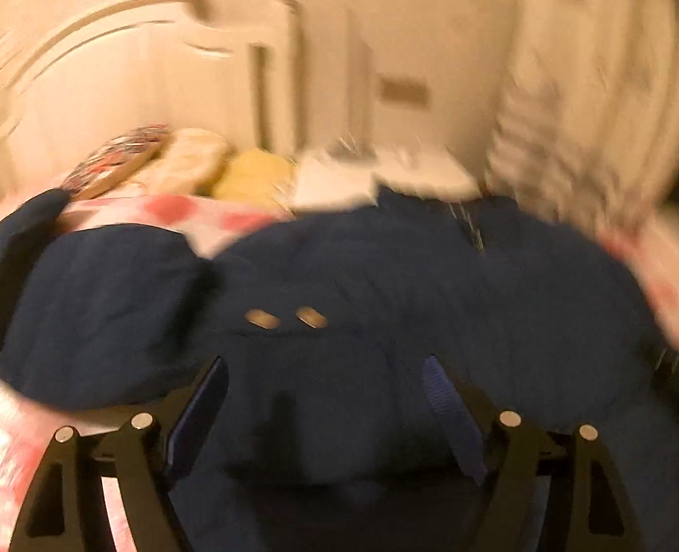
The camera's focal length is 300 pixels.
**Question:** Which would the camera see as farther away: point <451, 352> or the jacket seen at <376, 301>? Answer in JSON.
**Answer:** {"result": "jacket seen at <376, 301>"}

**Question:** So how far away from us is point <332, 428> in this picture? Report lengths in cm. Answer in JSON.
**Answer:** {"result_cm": 16.3}

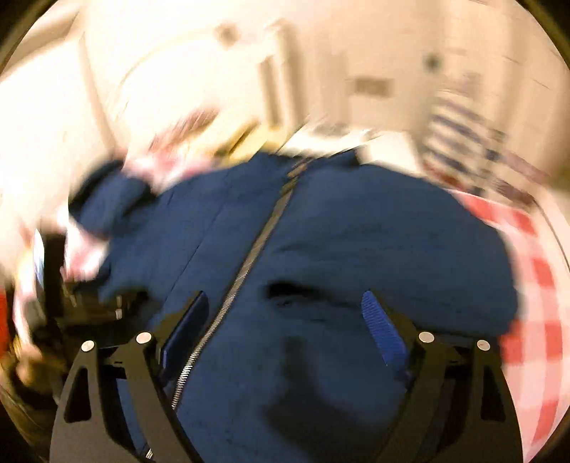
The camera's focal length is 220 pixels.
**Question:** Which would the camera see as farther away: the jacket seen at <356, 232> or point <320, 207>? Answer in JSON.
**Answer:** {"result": "point <320, 207>"}

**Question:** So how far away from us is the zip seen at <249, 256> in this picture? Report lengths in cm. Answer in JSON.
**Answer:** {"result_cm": 21.1}

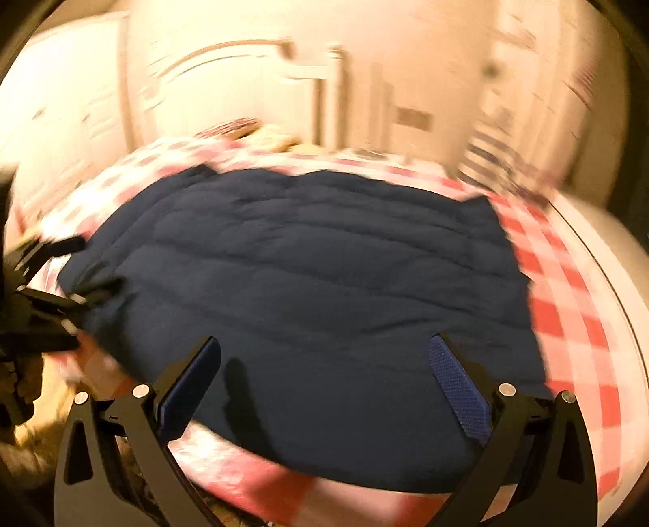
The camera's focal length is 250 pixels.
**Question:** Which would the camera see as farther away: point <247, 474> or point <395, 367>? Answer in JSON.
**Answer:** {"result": "point <395, 367>"}

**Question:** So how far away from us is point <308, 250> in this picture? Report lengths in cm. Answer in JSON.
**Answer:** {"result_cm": 18.6}

